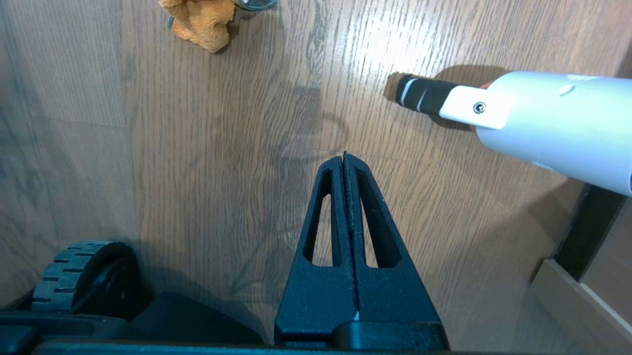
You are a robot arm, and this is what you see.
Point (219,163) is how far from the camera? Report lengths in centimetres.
43.4
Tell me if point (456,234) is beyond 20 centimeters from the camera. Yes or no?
Yes.
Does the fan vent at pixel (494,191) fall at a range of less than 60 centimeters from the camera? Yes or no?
Not in view.
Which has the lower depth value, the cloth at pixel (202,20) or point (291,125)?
cloth at pixel (202,20)
